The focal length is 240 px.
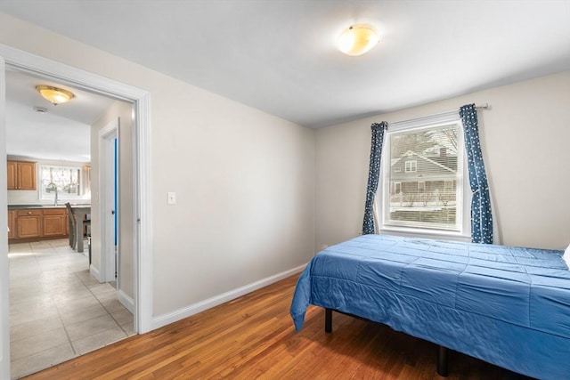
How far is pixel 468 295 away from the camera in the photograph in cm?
150

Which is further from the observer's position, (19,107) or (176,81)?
(19,107)

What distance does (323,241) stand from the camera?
4133 mm

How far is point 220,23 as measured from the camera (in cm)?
162

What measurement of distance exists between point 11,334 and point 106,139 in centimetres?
242

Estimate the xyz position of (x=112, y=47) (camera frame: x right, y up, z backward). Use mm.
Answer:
(-1376, 1138, -1899)

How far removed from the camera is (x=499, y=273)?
1568mm

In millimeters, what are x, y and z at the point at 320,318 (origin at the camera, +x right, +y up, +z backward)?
(363, -1325, -2457)

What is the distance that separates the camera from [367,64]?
2145 millimetres

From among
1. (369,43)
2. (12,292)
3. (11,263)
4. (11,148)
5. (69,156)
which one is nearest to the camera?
(369,43)

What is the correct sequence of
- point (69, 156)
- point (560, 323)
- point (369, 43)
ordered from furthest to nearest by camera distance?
point (69, 156)
point (369, 43)
point (560, 323)

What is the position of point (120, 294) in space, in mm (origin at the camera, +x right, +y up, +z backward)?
(-1920, -1218, -2779)

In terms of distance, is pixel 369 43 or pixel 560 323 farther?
pixel 369 43

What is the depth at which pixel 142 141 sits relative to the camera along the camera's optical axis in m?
2.18

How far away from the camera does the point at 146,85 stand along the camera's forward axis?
2211mm

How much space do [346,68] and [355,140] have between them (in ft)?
5.29

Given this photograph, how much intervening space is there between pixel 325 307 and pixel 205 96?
2.49 meters

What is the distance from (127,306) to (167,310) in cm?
66

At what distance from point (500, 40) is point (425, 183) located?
1.75 m

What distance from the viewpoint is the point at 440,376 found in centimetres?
162

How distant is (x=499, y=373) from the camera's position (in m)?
1.65

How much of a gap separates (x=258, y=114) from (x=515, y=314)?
3091 mm

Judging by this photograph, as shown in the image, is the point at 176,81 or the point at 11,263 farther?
the point at 11,263
